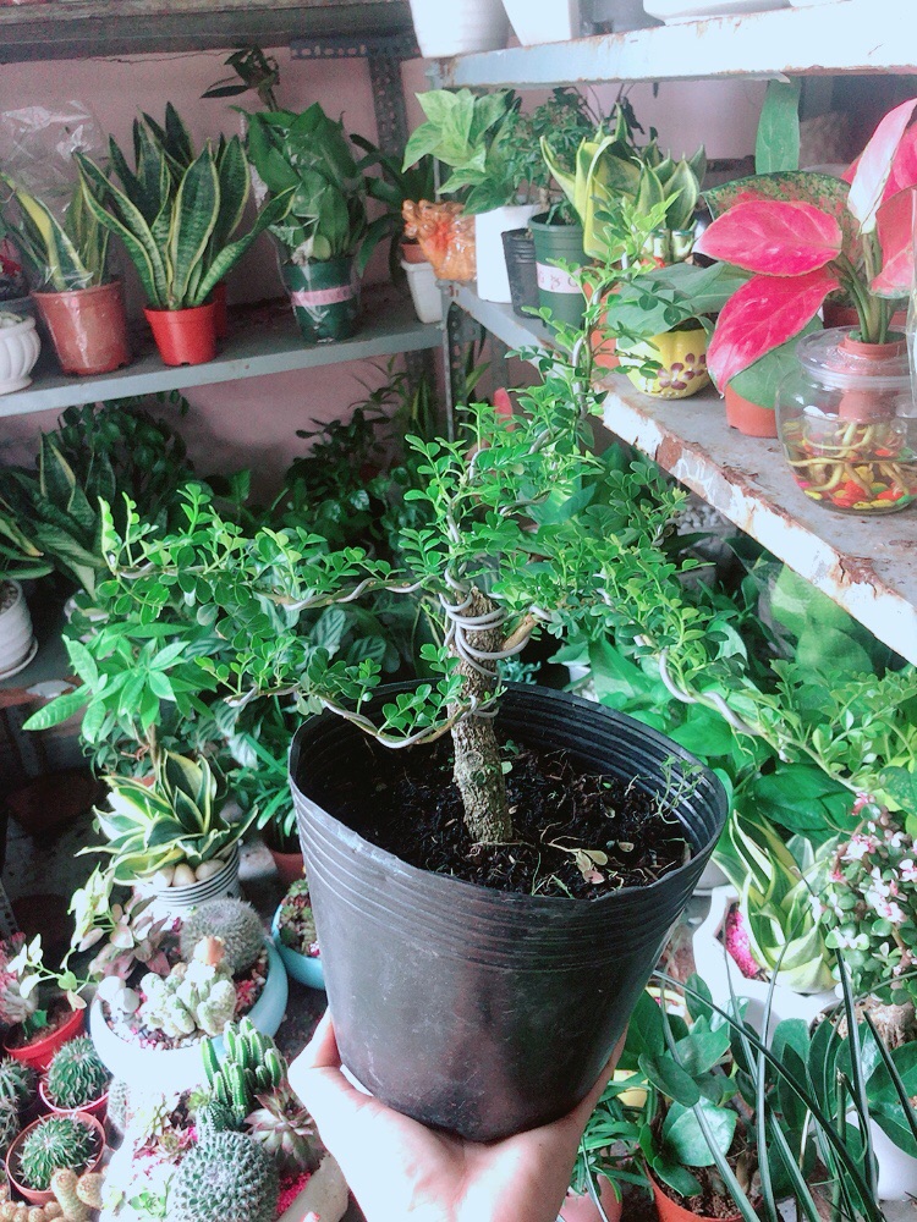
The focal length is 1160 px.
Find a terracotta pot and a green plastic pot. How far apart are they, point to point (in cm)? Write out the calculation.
Terracotta pot: pixel (87, 329), depth ≈ 147.6 cm
Green plastic pot: pixel (554, 275), depth ≈ 123.1 cm
Difference in the image plane ≈ 57.5 cm
Depth difference = 147.6 - 123.1 = 24.5 cm
Distance = √(difference in the image plane² + depth difference²) = √(57.5² + 24.5²) = 62.5 cm
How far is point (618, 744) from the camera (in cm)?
91.5
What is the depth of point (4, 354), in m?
1.423
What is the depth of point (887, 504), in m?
0.897
